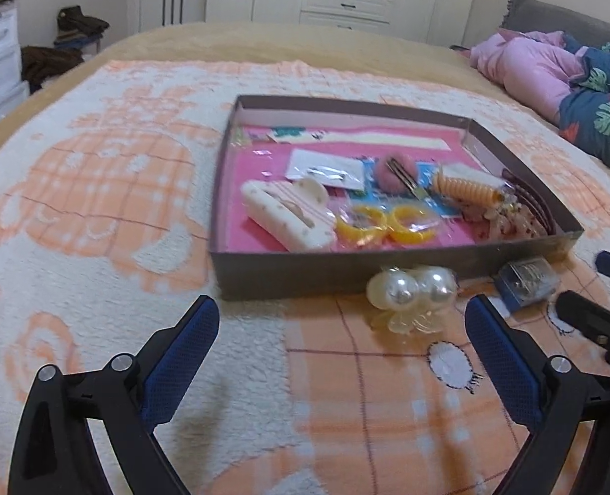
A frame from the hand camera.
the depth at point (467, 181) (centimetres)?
It's about 22.6 centimetres away.

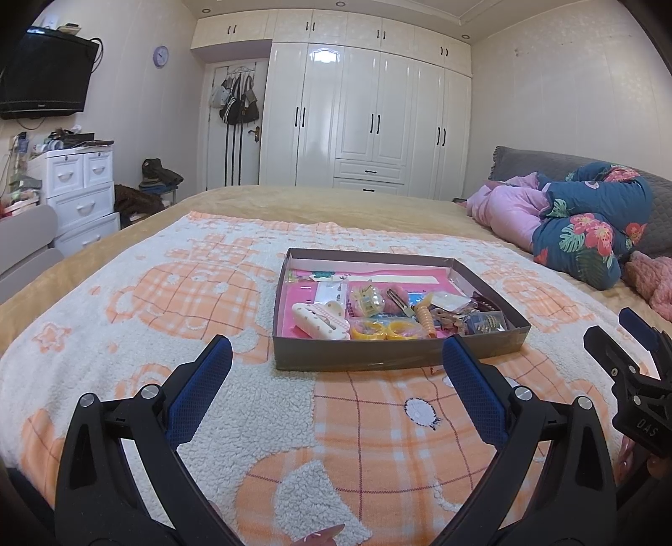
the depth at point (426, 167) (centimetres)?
It's about 265.2 centimetres away.

